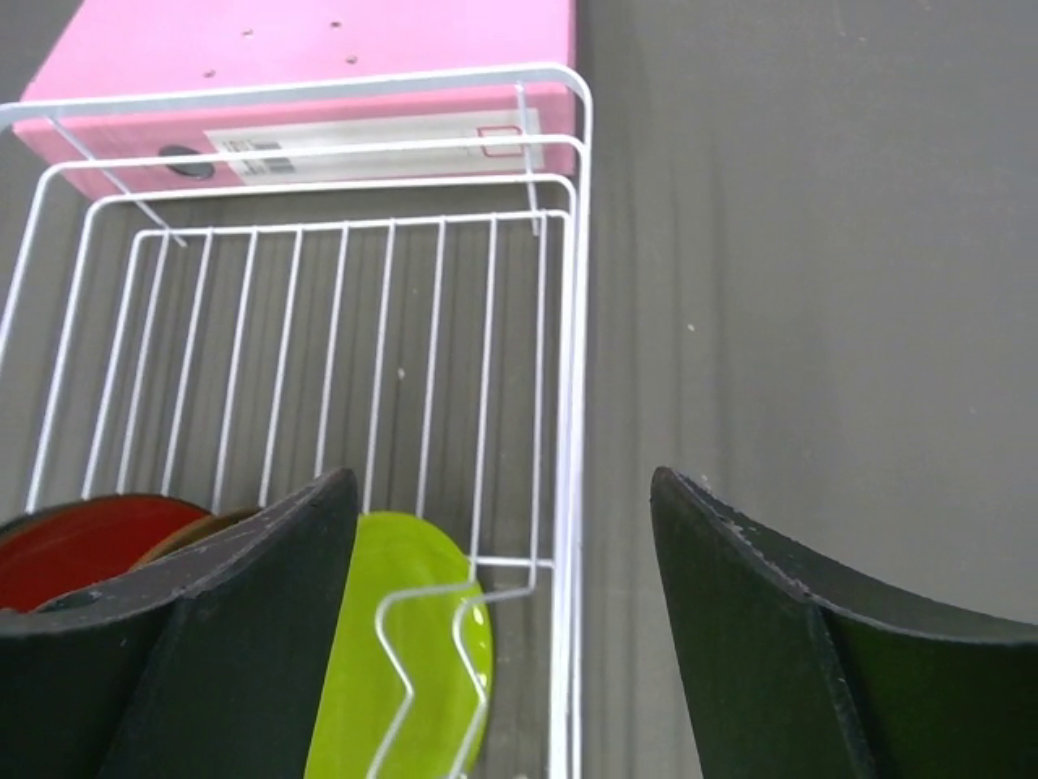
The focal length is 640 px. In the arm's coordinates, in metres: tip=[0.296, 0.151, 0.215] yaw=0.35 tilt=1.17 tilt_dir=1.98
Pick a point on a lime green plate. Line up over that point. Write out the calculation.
Lime green plate: pixel (401, 552)
Where the gripper would land: (563, 538)
Offset right in the image ≈ -0.067 m
Offset up in the image ≈ -0.011 m
Image right, in the arm's axes = (cos(yaw), sin(yaw)) = (cos(0.35), sin(0.35)) = (0.939, 0.343)
Image up, in the arm's axes = (-sin(yaw), cos(yaw)) = (-0.343, 0.939)
Move = offset right × image right + offset up × image up = -0.067 × (0.939, 0.343) + (-0.011) × (-0.343, 0.939) = (-0.059, -0.033) m
Goal = tip + move = (0.296, 0.151) + (-0.059, -0.033) = (0.237, 0.118) m
Length of the move = √((-0.059)² + (-0.033)²) = 0.068 m
Lined up already (within 0.02 m)? 0.068 ≥ 0.02, so no
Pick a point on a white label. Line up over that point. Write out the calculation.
White label: pixel (289, 169)
Where the gripper would land: (563, 538)
Offset right in the image ≈ -0.156 m
Offset up in the image ≈ 0.214 m
Image right, in the arm's axes = (cos(yaw), sin(yaw)) = (cos(0.35), sin(0.35)) = (0.939, 0.343)
Image up, in the arm's axes = (-sin(yaw), cos(yaw)) = (-0.343, 0.939)
Move = offset right × image right + offset up × image up = -0.156 × (0.939, 0.343) + 0.214 × (-0.343, 0.939) = (-0.220, 0.147) m
Goal = tip + move = (0.296, 0.151) + (-0.220, 0.147) = (0.076, 0.298) m
Length of the move = √((-0.220)² + 0.147²) = 0.265 m
Lined up already (within 0.02 m)? 0.265 ≥ 0.02, so no
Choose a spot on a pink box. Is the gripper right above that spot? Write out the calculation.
Pink box: pixel (124, 47)
Where the gripper would land: (563, 538)
Offset right in the image ≈ -0.250 m
Offset up in the image ≈ 0.282 m
Image right, in the arm's axes = (cos(yaw), sin(yaw)) = (cos(0.35), sin(0.35)) = (0.939, 0.343)
Image up, in the arm's axes = (-sin(yaw), cos(yaw)) = (-0.343, 0.939)
Move = offset right × image right + offset up × image up = -0.250 × (0.939, 0.343) + 0.282 × (-0.343, 0.939) = (-0.331, 0.179) m
Goal = tip + move = (0.296, 0.151) + (-0.331, 0.179) = (-0.035, 0.330) m
Length of the move = √((-0.331)² + 0.179²) = 0.376 m
Lined up (within 0.02 m)? 0.376 ≥ 0.02, so no
